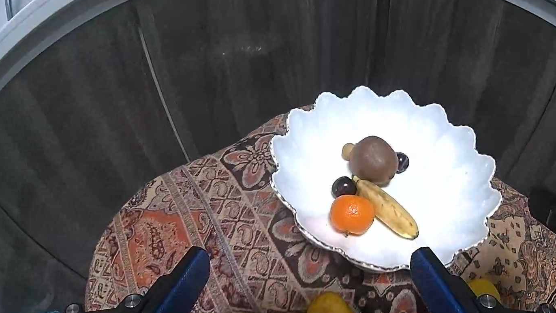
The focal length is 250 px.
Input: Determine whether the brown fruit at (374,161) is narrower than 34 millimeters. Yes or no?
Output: No.
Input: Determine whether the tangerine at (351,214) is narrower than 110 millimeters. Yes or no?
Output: Yes.
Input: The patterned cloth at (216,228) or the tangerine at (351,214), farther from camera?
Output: The patterned cloth.
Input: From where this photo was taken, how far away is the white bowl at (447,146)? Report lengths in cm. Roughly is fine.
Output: 33 centimeters.
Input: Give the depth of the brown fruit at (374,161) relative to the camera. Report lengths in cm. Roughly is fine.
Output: 29 centimeters.
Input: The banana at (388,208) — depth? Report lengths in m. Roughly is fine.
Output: 0.26 meters.
